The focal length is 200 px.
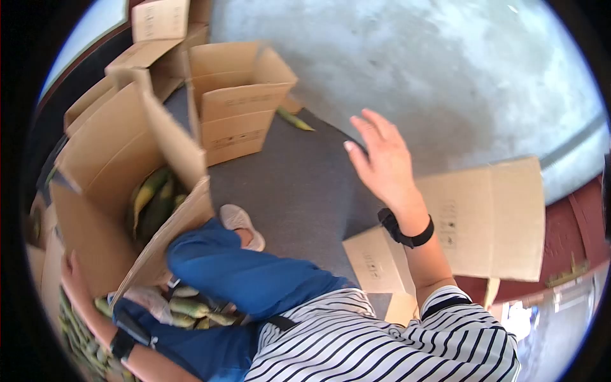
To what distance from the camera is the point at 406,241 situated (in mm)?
279

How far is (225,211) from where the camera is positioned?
749 mm

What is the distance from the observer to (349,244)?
952mm

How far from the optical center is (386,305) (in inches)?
41.10

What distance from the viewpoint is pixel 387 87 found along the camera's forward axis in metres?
0.899

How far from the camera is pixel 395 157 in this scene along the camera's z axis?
245 mm

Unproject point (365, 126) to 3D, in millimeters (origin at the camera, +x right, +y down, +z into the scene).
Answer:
(66, -103, 262)

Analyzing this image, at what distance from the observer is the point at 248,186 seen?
907mm

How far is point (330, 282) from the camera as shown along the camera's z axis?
0.427 m

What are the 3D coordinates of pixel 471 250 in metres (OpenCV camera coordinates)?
(0.438, 0.148, 0.424)

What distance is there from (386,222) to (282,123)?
93.3cm

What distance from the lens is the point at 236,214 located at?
2.461 ft

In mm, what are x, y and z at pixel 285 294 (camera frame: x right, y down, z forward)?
(-71, 196, 364)
